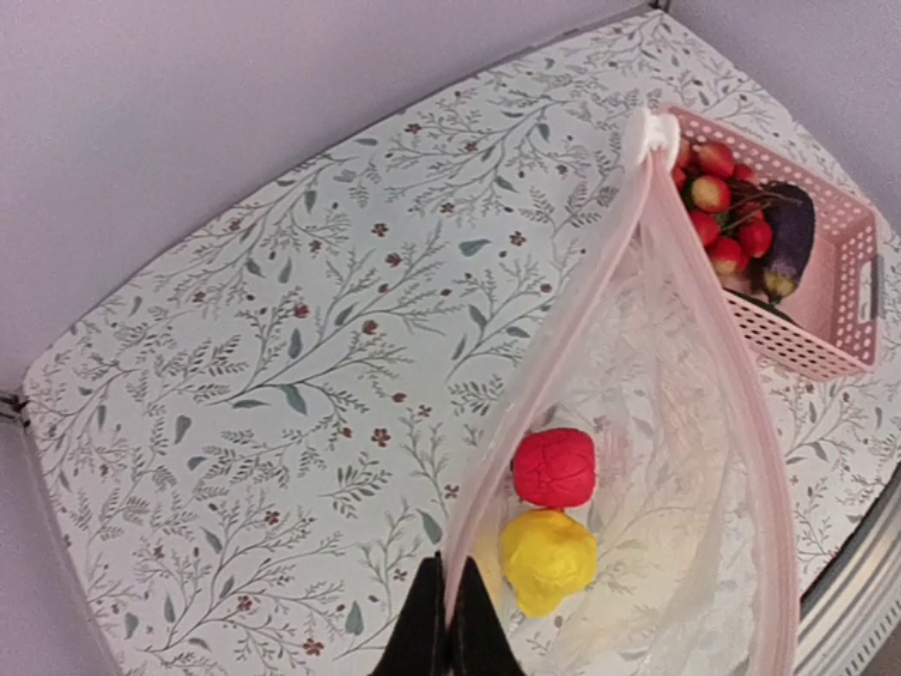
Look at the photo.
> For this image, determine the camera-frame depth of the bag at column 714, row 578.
34.8 centimeters
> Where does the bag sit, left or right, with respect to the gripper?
Right
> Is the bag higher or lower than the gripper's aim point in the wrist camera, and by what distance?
26.3 centimeters down
